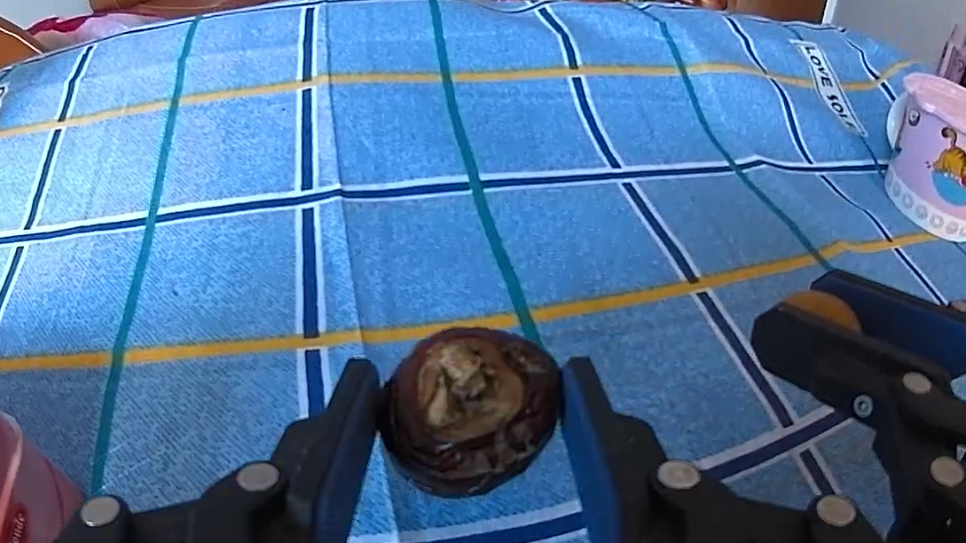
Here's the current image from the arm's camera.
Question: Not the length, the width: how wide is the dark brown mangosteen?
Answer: Approximately 35 mm.

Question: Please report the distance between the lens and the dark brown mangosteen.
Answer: Approximately 105 mm.

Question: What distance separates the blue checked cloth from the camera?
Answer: Approximately 254 mm.

